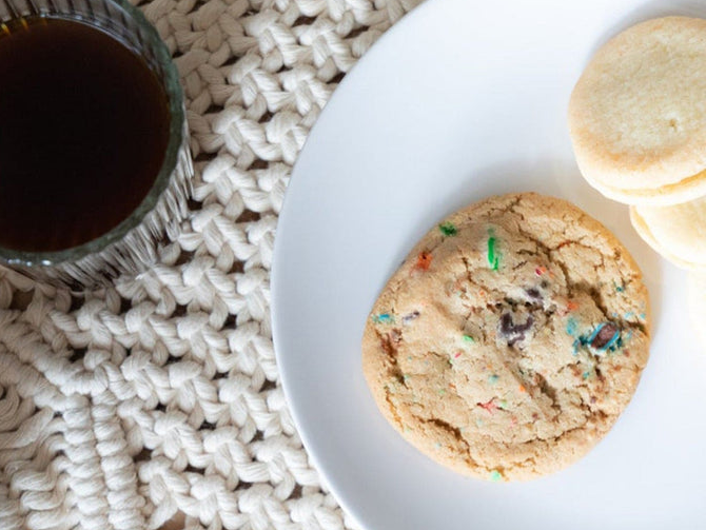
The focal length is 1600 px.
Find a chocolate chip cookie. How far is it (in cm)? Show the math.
Pixel: (509, 338)
Edge pixels: (407, 439), (612, 235)
Apparent size = √((612 − 407)² + (439 − 235)²) = 289 px
Real size ≈ 8.1 cm
Distance = focal length × real size / apparent size = 1600 × 8.1 / 289 = 44.8 cm
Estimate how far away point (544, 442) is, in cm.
44.2
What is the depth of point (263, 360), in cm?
47.3
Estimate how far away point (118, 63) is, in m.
0.448
